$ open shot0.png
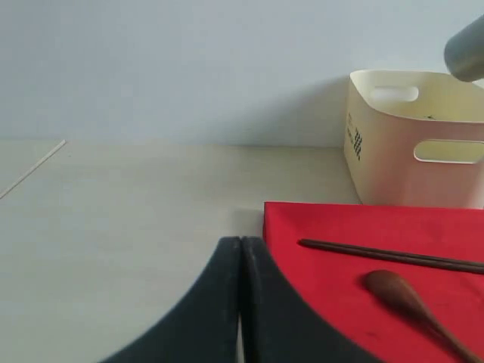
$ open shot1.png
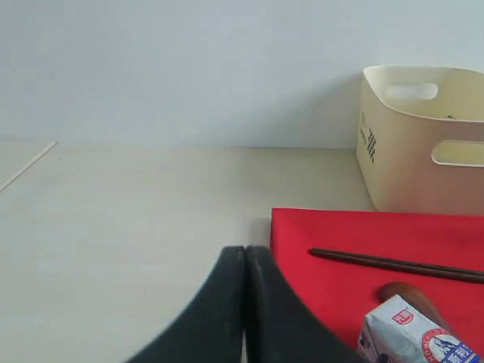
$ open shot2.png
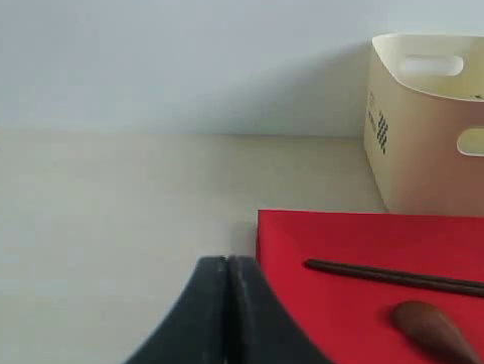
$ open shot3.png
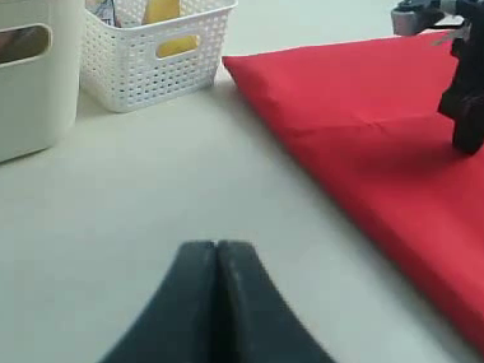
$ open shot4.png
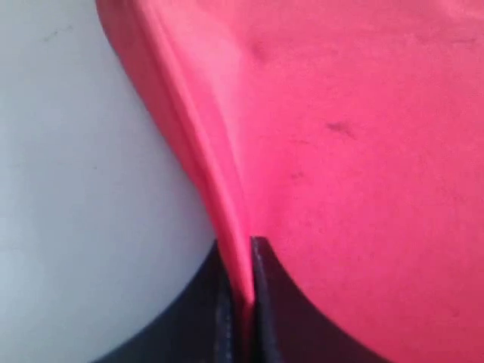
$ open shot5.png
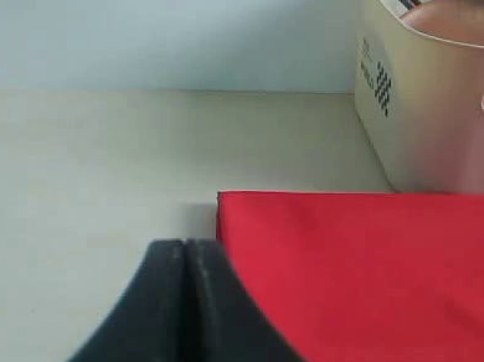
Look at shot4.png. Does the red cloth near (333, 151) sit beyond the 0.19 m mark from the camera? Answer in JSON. {"result": false}
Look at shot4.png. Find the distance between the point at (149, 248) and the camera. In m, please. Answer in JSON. {"result_m": 0.127}
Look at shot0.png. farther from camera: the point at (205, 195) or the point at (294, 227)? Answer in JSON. {"result": "point at (205, 195)"}
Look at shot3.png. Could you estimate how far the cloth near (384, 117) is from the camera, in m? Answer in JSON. {"result_m": 0.600}
